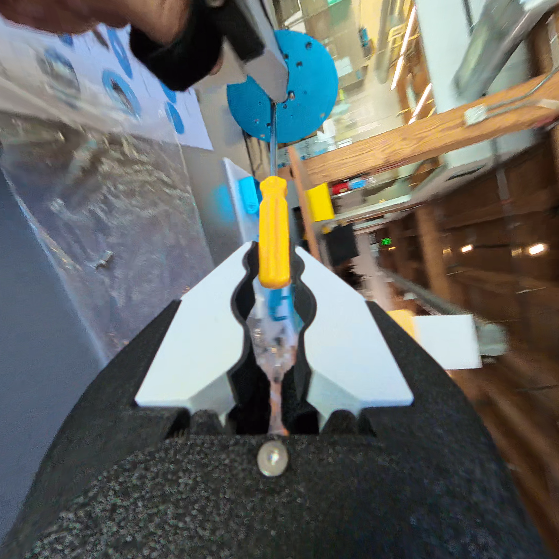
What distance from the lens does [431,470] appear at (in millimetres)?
49

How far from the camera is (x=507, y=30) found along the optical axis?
215.5cm

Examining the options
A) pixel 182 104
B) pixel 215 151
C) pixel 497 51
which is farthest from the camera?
pixel 497 51

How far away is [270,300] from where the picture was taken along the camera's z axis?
482mm

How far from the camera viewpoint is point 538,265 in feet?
12.78

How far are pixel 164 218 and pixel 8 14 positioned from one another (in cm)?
15.3

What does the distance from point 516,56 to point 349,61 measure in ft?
6.60

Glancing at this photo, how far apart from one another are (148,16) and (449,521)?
0.17 metres

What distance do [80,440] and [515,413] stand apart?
22.157 feet

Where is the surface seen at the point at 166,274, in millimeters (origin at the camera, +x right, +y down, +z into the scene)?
(-104, -6, 240)

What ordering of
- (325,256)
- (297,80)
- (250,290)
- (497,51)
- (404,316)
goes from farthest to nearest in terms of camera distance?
(497,51), (325,256), (404,316), (297,80), (250,290)

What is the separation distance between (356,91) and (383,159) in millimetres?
2253

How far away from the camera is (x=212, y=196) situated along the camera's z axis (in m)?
0.36

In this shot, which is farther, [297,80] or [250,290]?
[297,80]

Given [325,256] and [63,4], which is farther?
[325,256]

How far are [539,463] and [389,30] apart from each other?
294.29 inches

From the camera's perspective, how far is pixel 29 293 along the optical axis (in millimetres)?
137

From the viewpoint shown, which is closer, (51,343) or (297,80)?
(51,343)

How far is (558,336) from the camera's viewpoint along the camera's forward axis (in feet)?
12.53

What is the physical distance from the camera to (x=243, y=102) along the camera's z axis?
0.19 meters

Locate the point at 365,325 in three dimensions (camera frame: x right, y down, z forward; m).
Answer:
(0.027, 0.014, 0.085)

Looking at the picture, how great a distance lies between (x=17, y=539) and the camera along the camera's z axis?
0.04 m

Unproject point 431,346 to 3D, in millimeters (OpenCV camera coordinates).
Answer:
(715, 311, 1266)
